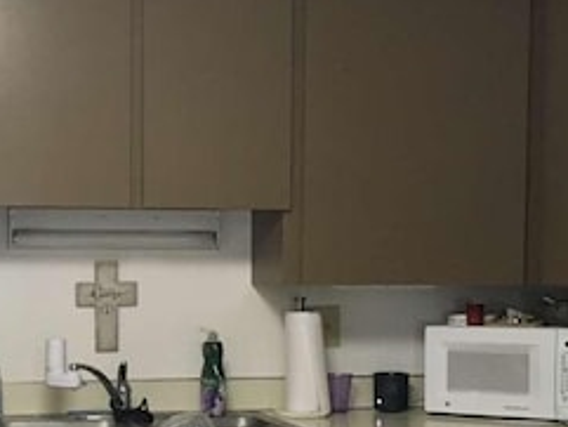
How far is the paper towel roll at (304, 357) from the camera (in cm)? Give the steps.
Edges: (305, 310), (308, 418)
Physical size ~ 29.8 cm
Apparent size = sqrt((308 - 305)**2 + (418 - 310)**2) = 108 px
Focal length ~ 1230 px
Depth = focal length * physical size / apparent size = 1230 * 29.8 / 108 = 339.4 cm
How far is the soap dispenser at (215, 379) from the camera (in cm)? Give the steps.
Edges: (211, 330), (214, 416)
Physical size ~ 24.2 cm
Apparent size = sqrt((214 - 211)**2 + (416 - 330)**2) = 86 px
Depth = focal length * physical size / apparent size = 1230 * 24.2 / 86 = 346.1 cm
